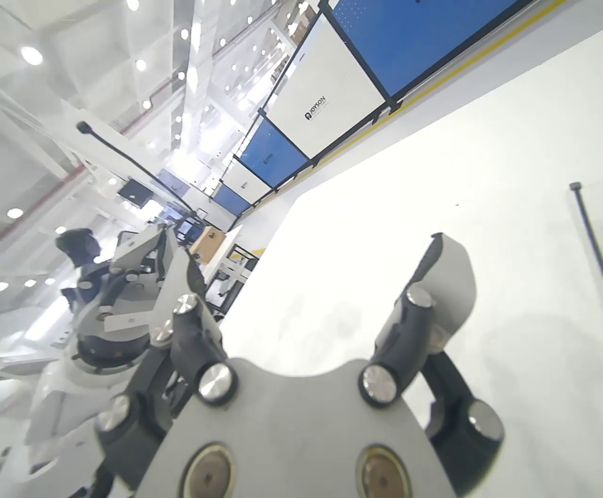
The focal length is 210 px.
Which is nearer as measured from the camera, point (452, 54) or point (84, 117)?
point (452, 54)

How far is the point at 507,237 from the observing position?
192 millimetres

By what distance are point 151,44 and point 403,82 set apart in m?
4.660

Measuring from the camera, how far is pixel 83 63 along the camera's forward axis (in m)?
3.237

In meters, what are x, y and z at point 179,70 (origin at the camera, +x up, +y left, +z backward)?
(3.529, 2.947, -4.553)

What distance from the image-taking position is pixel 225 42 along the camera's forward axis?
4.767 metres

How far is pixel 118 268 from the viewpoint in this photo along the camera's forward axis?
18.1 cm

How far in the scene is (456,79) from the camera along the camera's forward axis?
5.974 ft

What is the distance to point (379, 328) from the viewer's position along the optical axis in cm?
23.7

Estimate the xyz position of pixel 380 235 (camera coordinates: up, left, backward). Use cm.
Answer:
(-0.2, -10.1, -32.4)

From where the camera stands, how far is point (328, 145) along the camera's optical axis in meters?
3.094

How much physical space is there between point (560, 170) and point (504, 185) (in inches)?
1.52

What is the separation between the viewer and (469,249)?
0.693 feet

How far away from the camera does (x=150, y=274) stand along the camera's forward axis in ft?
0.650

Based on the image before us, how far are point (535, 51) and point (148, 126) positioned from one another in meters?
6.050

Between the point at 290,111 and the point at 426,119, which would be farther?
the point at 290,111

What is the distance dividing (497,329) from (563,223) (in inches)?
3.95

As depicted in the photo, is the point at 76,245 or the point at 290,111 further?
the point at 290,111

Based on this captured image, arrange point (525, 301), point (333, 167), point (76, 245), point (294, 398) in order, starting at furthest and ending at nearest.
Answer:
point (333, 167)
point (76, 245)
point (525, 301)
point (294, 398)

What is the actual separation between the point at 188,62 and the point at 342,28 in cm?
433.7

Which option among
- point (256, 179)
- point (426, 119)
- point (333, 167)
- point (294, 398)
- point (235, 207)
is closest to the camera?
point (294, 398)

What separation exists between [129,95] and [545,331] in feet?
19.922

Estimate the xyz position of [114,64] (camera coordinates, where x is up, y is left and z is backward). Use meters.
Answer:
(2.897, 3.445, -3.582)
